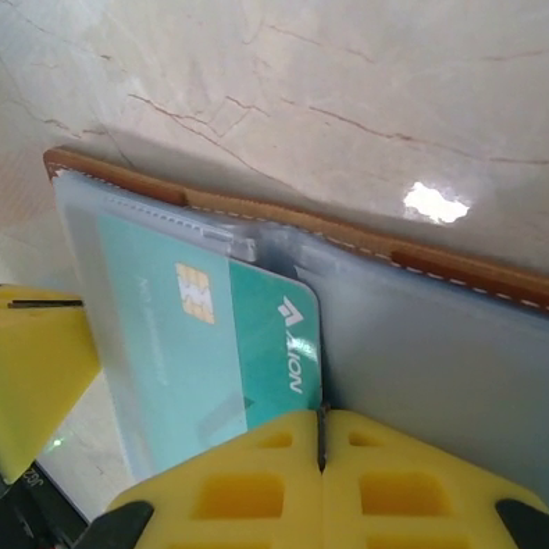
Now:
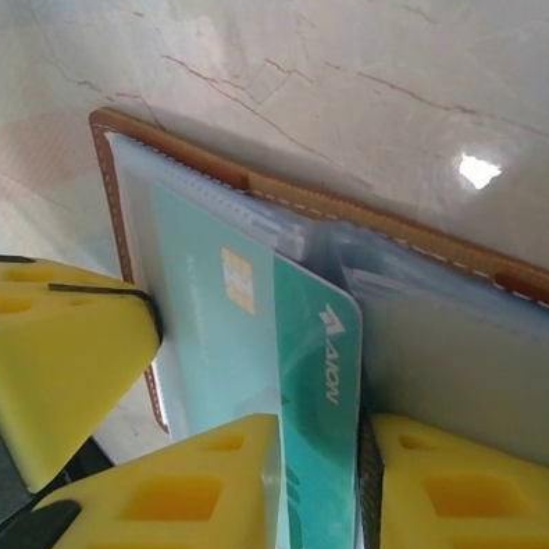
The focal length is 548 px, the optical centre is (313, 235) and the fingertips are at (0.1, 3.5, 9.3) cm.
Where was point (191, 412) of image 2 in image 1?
[150, 442]
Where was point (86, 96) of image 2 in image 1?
[53, 134]
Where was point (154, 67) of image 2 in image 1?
[121, 105]
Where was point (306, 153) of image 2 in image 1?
[265, 180]
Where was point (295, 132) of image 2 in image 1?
[255, 162]
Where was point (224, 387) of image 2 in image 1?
[185, 406]
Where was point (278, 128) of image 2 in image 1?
[239, 158]
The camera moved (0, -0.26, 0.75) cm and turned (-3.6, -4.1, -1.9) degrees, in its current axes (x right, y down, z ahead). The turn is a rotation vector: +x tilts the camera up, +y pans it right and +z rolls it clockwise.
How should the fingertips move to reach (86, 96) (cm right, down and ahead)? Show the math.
Match in image 1: (53, 134)
Lens distortion: small, but the parallax is too slight for a reliable depth
Depth by eye ≈ 12.8 cm
Right of the camera = (x − centre x) × depth / focal length = (86 − 313) × 12.8 / 548 = -5.3 cm
Down from the camera = (y − centre y) × depth / focal length = (96 − 235) × 12.8 / 548 = -3.2 cm
Offset = (right, down, depth) − fingertips = (-5.3, -3.2, 12.8) − (0.1, 3.5, 9.3) = (-5.4, -6.7, 3.5) cm
If I closed now, would that point be between the fingertips? no
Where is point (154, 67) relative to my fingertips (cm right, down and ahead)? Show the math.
Match in image 1: (121, 105)
Lens distortion: small, but the parallax is too slight for a reliable depth
Depth by eye ≈ 10.3 cm
Right of the camera = (x − centre x) × depth / focal length = (154 − 313) × 10.3 / 548 = -3.0 cm
Down from the camera = (y − centre y) × depth / focal length = (67 − 235) × 10.3 / 548 = -3.2 cm
Offset = (right, down, depth) − fingertips = (-3.0, -3.2, 10.3) − (0.1, 3.5, 9.3) = (-3.1, -6.7, 1.0) cm
If I closed now, would that point be between the fingertips? no
